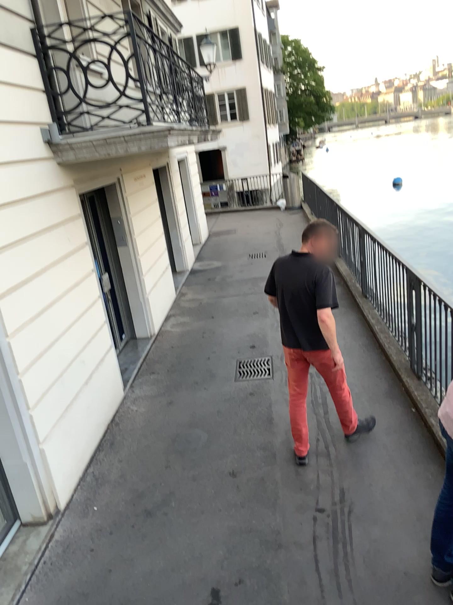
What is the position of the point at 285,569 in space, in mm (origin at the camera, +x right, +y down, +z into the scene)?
(339, 1568, 2934)

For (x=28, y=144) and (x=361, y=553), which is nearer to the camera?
(x=361, y=553)

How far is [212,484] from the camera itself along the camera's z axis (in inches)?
148

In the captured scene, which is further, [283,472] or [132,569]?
[283,472]

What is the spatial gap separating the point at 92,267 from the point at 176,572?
115 inches

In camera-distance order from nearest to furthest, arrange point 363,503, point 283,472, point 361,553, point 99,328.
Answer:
point 361,553 → point 363,503 → point 283,472 → point 99,328

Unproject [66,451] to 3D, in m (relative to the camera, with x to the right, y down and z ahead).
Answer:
(-1.25, 1.17, 3.89)

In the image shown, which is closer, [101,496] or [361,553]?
[361,553]

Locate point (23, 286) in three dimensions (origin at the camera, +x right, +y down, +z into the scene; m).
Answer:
(-1.43, -0.10, 3.52)

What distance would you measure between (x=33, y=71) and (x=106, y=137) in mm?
735

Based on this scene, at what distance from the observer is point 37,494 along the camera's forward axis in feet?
11.5

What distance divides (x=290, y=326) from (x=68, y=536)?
2.10m

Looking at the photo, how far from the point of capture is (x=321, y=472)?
370 centimetres

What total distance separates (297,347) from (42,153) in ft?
8.51

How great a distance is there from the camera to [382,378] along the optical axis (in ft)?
16.0

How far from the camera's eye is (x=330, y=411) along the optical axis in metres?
4.25

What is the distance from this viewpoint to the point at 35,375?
354 centimetres

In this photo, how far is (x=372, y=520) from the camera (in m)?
3.20

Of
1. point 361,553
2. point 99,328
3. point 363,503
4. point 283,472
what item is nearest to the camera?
point 361,553

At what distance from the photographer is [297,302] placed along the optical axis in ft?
11.2

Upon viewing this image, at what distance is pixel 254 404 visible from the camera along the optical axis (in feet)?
15.9

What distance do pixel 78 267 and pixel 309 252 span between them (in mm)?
2226

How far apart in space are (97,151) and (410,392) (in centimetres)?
349
